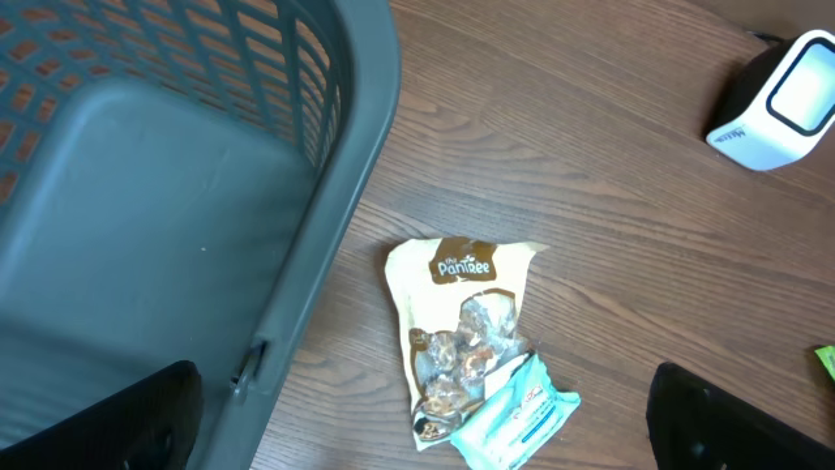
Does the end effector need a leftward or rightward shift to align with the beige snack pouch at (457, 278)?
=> right
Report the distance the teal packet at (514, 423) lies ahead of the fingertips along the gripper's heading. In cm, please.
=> 21.9 centimeters
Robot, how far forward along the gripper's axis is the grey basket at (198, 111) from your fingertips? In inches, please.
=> 12.9 inches
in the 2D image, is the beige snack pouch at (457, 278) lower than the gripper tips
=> no
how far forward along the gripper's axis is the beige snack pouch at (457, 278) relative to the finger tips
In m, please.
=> 0.273 meters
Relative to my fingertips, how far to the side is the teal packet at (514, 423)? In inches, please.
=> right by 3.6 inches
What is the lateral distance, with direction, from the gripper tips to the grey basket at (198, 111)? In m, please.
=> left by 0.204 meters
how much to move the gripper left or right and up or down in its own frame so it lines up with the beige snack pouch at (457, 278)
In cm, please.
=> right by 3.6 centimeters, then down by 14.1 centimeters
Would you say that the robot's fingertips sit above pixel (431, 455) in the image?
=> yes
